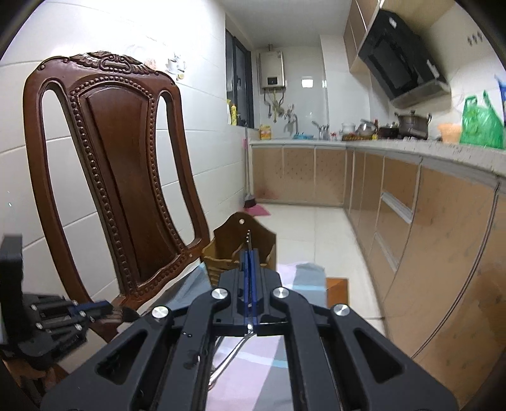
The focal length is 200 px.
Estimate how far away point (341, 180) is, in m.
2.06
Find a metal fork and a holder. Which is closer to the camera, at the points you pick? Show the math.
Metal fork: at (231, 355), depth: about 26.5 cm
Holder: at (240, 243), depth: about 41.0 cm
Compare the depths: 26.5 < 41.0
Closer: metal fork
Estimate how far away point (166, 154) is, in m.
0.94
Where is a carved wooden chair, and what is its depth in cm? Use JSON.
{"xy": [120, 176], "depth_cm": 30.8}
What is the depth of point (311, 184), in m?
2.20
